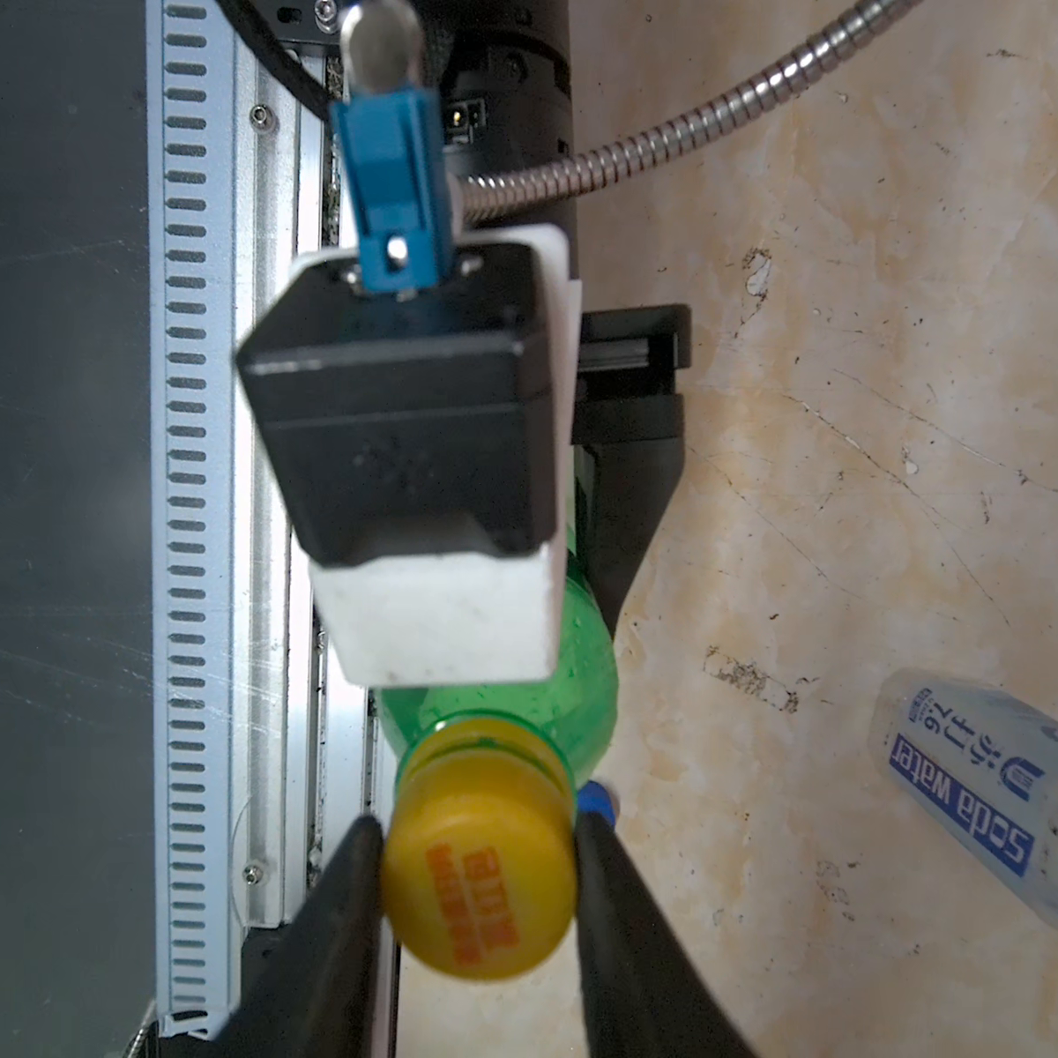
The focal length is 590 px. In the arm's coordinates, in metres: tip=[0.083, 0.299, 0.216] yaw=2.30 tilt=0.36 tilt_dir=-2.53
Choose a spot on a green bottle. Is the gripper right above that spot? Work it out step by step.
Green bottle: at (502, 747)
Spot straight below the gripper: (484, 858)
Offset right in the image ≈ 0.002 m
Offset up in the image ≈ 0.019 m
Image right, in the arm's axes = (cos(yaw), sin(yaw)) = (cos(2.30), sin(2.30)) = (-0.666, 0.746)
Image up, in the arm's axes = (-sin(yaw), cos(yaw)) = (-0.746, -0.666)
Move = offset right * image right + offset up * image up = 0.002 * (-0.666, 0.746) + 0.019 * (-0.746, -0.666) = (-0.016, -0.011) m
Goal = tip + move = (0.083, 0.299) + (-0.016, -0.011) = (0.067, 0.288) m
Length of the move = sqrt((-0.016)^2 + (-0.011)^2) = 0.019 m
Lined up (within 0.02 m)? 0.019 < 0.02, so yes
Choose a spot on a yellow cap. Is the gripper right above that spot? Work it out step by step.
Yellow cap: at (478, 857)
Spot straight below the gripper: (484, 858)
Offset right in the image ≈ -0.001 m
Offset up in the image ≈ 0.010 m
Image right, in the arm's axes = (cos(yaw), sin(yaw)) = (cos(2.30), sin(2.30)) = (-0.666, 0.746)
Image up, in the arm's axes = (-sin(yaw), cos(yaw)) = (-0.746, -0.666)
Move = offset right * image right + offset up * image up = -0.001 * (-0.666, 0.746) + 0.010 * (-0.746, -0.666) = (-0.007, -0.007) m
Goal = tip + move = (0.083, 0.299) + (-0.007, -0.007) = (0.076, 0.292) m
Length of the move = sqrt((-0.007)^2 + (-0.007)^2) = 0.010 m
Lined up (within 0.02 m)? 0.010 < 0.02, so yes
